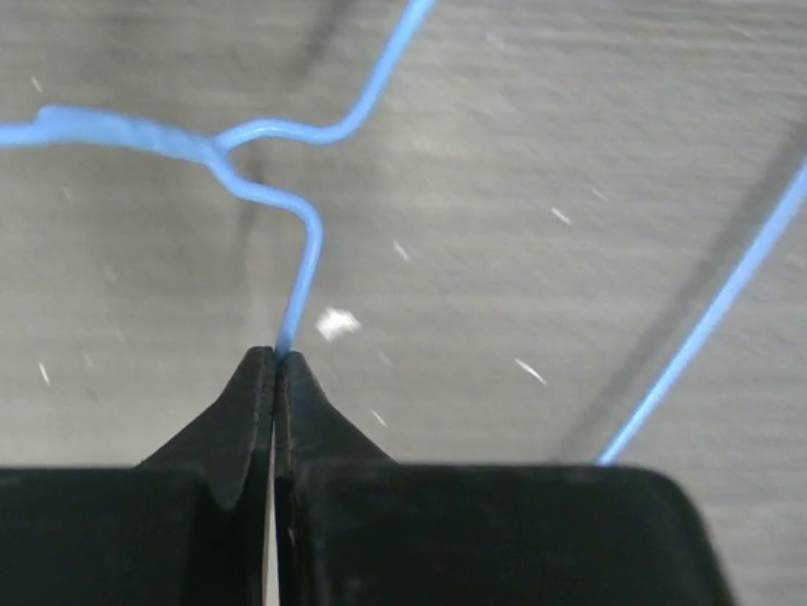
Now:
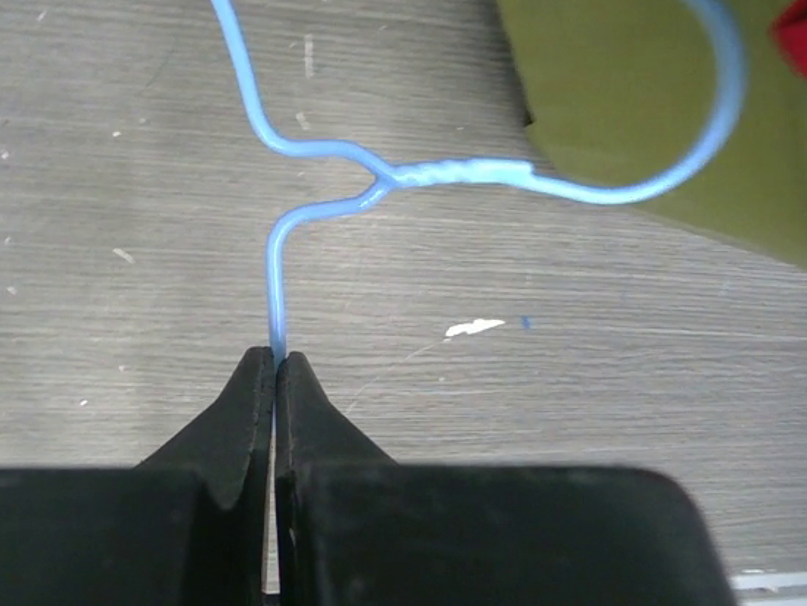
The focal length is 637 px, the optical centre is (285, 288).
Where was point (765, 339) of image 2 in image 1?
out of view
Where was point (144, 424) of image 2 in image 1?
hidden
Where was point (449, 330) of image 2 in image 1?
out of view
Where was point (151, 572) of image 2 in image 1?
on the gripper
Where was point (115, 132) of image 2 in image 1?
[557, 213]
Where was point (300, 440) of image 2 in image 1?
on the gripper
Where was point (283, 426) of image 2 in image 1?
on the gripper
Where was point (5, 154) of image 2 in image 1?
[399, 250]
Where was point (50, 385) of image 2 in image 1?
hidden
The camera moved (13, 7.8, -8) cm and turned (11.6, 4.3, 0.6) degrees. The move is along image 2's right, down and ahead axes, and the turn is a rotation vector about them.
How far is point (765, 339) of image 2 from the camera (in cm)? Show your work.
In image 1: out of view, so can't triangulate
Depth ≈ 34.6 cm
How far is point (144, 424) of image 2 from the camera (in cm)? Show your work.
In image 1: hidden, so can't triangulate
Depth ≈ 29.3 cm
